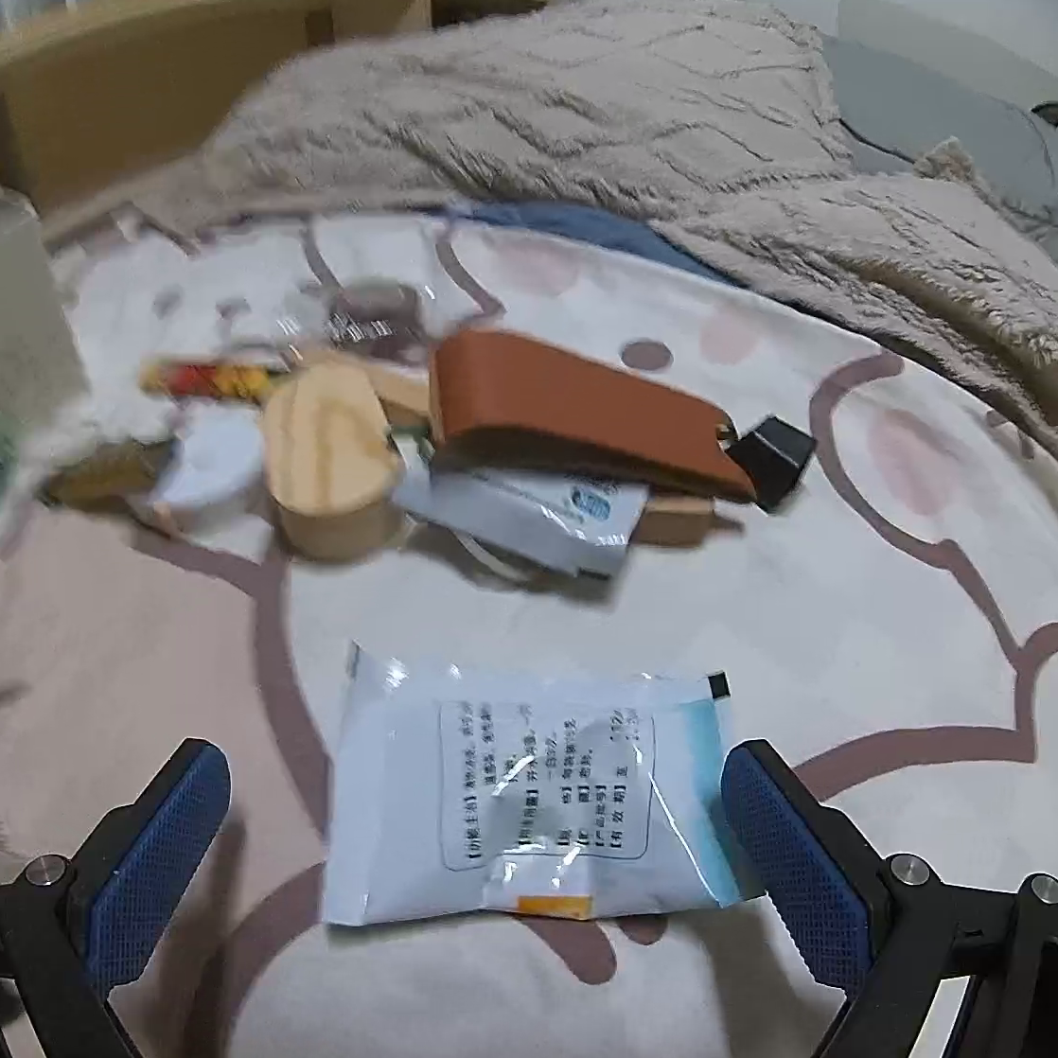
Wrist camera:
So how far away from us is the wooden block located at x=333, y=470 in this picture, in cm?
18cm
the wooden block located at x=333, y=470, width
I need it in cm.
4cm
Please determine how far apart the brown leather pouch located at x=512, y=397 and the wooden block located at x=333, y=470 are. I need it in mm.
60mm
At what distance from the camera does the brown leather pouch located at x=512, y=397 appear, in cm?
16cm
